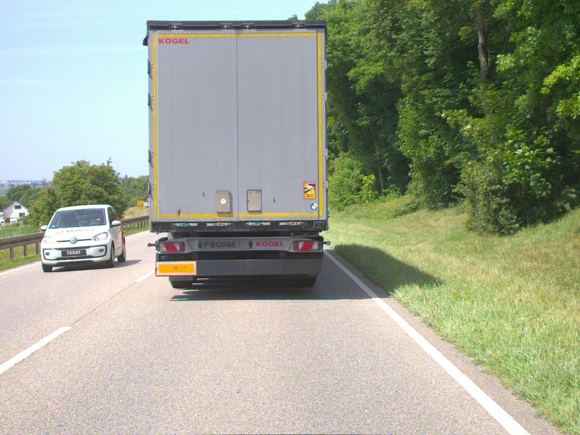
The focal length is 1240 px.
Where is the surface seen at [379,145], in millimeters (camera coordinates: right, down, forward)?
(5781, -4573, 79883)

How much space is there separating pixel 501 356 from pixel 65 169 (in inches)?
2420

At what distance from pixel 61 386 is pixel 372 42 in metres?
54.4

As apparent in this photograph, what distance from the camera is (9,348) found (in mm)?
12679

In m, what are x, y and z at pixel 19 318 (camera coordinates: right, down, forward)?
(-3.54, 1.31, 16.26)

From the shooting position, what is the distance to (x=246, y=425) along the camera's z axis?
8.17 metres

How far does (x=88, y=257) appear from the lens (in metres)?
29.0

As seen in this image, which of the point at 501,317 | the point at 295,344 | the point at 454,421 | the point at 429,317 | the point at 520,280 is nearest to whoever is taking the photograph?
the point at 454,421

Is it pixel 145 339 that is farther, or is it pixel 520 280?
pixel 520 280

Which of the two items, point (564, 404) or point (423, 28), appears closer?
point (564, 404)

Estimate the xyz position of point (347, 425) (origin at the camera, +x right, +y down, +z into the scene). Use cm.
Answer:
(38, 137, 826)

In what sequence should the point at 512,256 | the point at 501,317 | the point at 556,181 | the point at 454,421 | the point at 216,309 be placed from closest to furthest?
the point at 454,421 → the point at 501,317 → the point at 216,309 → the point at 512,256 → the point at 556,181

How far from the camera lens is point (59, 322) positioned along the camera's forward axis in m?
15.3

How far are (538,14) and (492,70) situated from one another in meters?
19.6

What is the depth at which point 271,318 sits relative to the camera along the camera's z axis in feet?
50.5

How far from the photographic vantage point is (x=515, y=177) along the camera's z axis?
116 feet

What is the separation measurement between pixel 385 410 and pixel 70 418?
7.21 ft

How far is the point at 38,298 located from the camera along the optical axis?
19.6m

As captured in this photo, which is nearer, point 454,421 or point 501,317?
point 454,421

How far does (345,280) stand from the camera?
22179mm

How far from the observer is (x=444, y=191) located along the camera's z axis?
6187 centimetres

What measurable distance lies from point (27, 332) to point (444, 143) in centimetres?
4562

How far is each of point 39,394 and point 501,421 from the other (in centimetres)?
355
